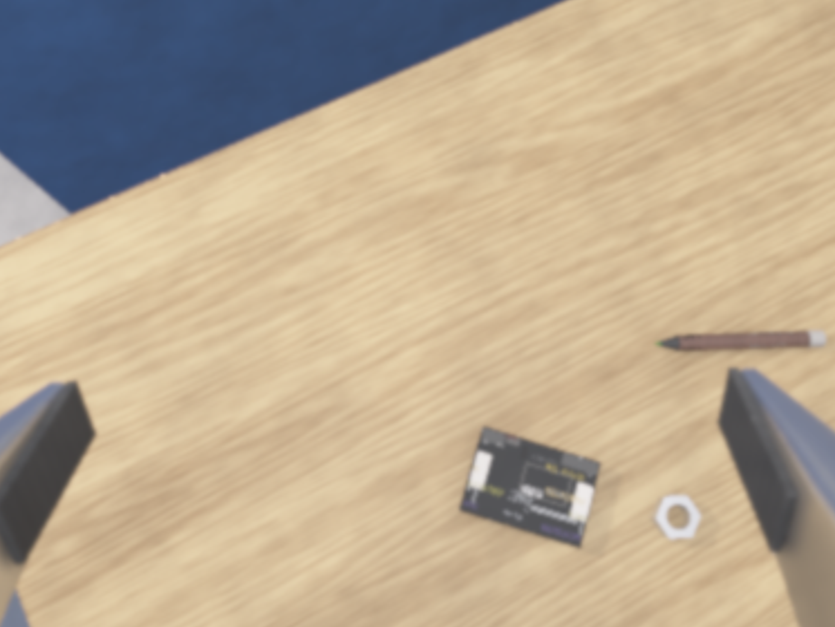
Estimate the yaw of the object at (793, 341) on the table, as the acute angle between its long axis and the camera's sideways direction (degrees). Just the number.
2
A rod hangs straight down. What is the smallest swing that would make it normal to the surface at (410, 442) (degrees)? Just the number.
0
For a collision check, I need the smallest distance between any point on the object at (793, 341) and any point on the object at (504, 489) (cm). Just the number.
6.8
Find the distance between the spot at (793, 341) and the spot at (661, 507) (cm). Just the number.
11.3
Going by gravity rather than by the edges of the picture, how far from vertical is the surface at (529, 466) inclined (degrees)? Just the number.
90
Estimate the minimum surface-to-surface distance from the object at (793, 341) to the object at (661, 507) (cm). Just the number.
7.2
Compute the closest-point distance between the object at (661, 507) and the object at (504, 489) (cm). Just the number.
3.2
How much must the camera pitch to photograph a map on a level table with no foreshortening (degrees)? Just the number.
14
